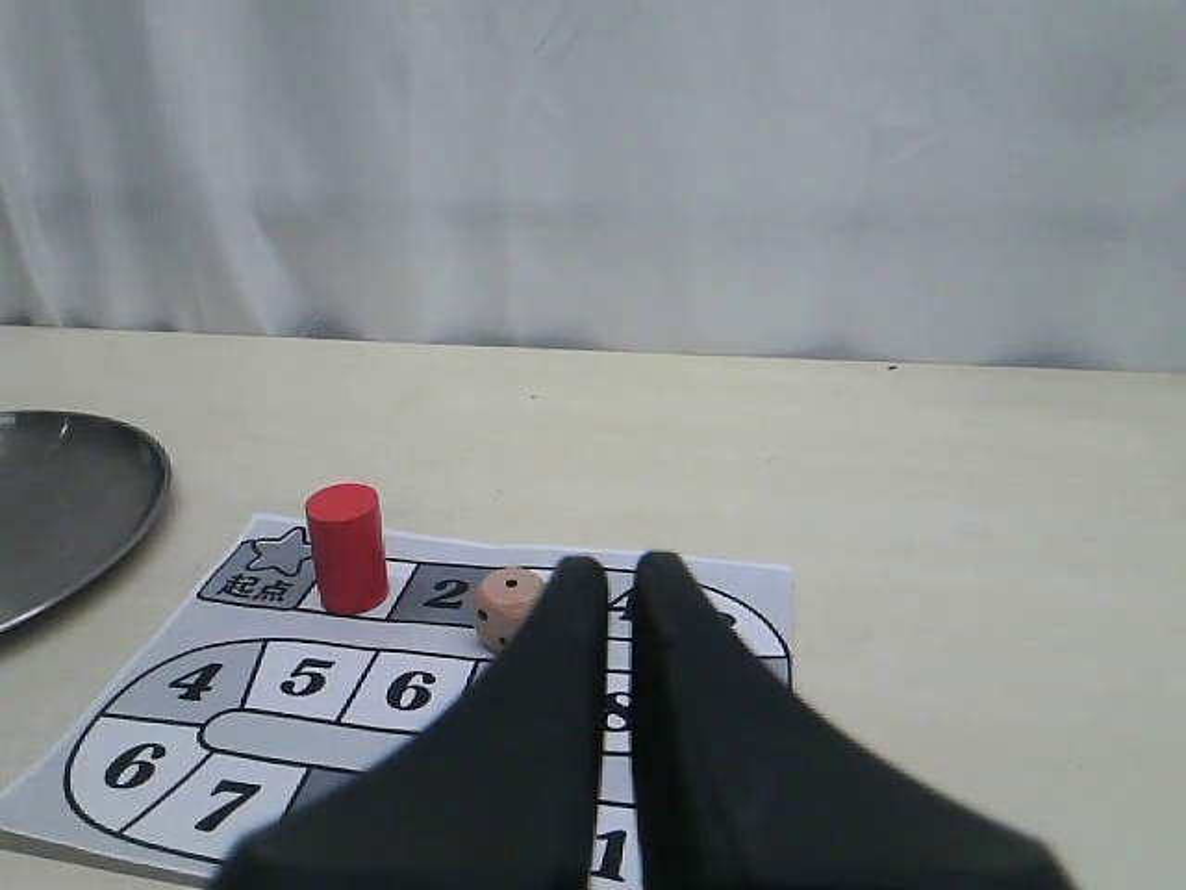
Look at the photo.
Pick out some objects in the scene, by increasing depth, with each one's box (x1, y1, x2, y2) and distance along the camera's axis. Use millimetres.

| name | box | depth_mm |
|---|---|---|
| numbered puzzle mat | [0, 515, 791, 888] | 395 |
| light brown wooden object | [474, 567, 545, 653] | 412 |
| red cylinder | [306, 482, 389, 614] | 430 |
| dark metal pan | [0, 412, 170, 634] | 543 |

